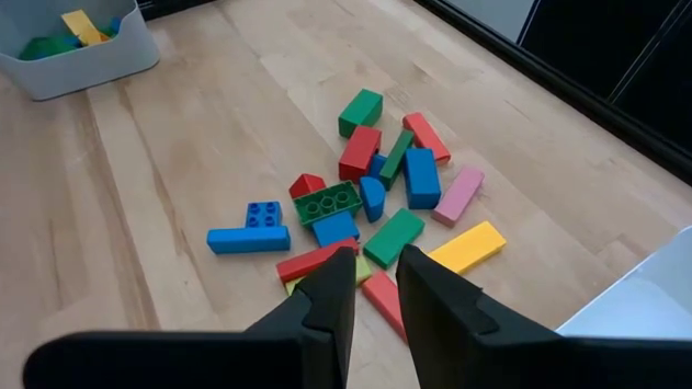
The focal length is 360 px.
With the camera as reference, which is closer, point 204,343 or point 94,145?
point 204,343

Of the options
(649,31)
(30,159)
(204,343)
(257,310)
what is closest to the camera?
(204,343)

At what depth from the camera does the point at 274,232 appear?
337 mm

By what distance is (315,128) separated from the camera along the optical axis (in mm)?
450

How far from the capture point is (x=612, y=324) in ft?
0.987

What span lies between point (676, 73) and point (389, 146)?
132.0 cm

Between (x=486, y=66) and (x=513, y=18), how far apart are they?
1.561 m

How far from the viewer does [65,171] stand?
419 millimetres

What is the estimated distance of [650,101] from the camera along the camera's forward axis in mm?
1257

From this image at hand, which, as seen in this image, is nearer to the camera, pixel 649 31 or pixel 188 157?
pixel 188 157

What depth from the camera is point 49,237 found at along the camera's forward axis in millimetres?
367

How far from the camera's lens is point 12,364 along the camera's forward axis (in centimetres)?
29.7

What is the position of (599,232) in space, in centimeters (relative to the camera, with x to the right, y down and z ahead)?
(25.7, 3.9, 35.5)

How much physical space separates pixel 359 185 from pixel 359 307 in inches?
4.75

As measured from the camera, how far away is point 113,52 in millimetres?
483

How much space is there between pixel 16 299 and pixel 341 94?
415mm

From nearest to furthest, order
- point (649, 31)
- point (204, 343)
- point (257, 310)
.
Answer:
point (204, 343)
point (257, 310)
point (649, 31)

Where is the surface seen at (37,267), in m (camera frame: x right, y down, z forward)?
(-0.306, 0.073, 0.348)

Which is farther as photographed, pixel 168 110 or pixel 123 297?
pixel 168 110

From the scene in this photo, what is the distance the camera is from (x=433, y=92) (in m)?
0.485

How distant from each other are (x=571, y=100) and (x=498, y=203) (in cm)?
20.4

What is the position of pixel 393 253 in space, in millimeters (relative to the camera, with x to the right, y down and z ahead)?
(44, 56, 334)

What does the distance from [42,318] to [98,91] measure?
329mm
